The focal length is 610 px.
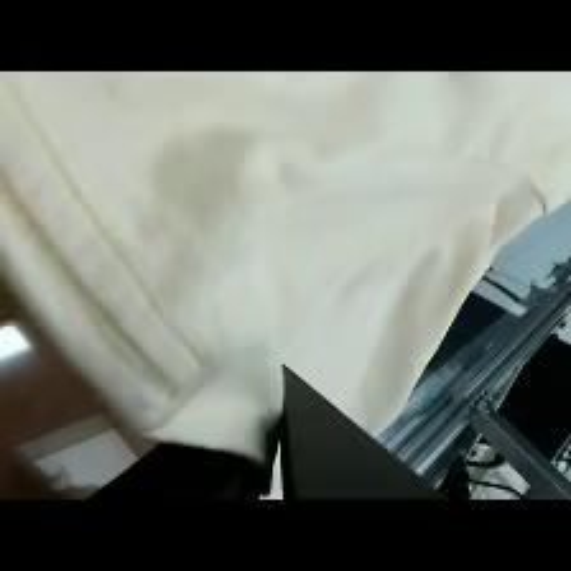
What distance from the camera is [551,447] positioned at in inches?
24.80

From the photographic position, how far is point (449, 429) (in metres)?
0.532
